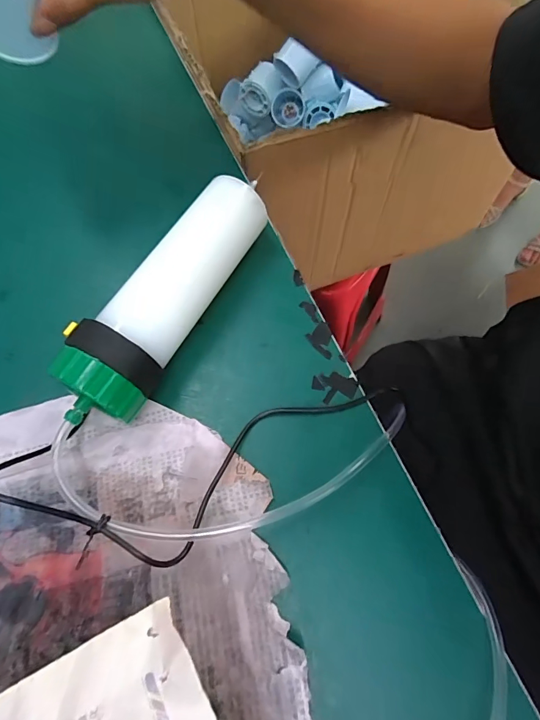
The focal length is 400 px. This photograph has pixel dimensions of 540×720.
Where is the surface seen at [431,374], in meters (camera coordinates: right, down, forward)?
(0.192, 0.018, 0.475)

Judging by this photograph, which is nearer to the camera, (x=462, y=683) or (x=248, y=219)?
(x=462, y=683)

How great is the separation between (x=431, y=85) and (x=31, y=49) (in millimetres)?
305

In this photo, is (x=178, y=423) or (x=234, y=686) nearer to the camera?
(x=234, y=686)

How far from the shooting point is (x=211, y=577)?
0.234 meters

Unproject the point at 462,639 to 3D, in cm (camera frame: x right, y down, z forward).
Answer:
(11.0, 16.0, 22.9)

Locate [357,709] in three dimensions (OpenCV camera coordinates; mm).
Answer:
(47, 186, 213)

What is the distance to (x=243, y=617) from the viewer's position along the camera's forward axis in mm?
226

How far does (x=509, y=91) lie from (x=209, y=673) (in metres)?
0.413

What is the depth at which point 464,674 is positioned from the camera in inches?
8.75

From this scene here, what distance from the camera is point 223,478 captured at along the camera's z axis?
257 millimetres

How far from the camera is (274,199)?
1.446ft

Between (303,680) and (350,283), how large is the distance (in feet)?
1.860

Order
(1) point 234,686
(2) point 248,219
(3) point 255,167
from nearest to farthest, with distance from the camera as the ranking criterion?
(1) point 234,686
(2) point 248,219
(3) point 255,167

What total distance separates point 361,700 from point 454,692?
52 millimetres

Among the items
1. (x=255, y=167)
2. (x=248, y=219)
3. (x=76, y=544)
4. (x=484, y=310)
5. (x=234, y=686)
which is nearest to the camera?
(x=234, y=686)

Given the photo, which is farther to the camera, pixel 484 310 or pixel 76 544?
pixel 484 310

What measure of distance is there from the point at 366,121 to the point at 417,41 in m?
0.087

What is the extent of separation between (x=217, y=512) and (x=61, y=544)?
0.097 m

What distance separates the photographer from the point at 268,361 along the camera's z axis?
0.297 m

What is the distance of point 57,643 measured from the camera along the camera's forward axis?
0.218 meters

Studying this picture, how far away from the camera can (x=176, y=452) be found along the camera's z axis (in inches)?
10.51

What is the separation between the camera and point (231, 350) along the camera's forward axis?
298 mm
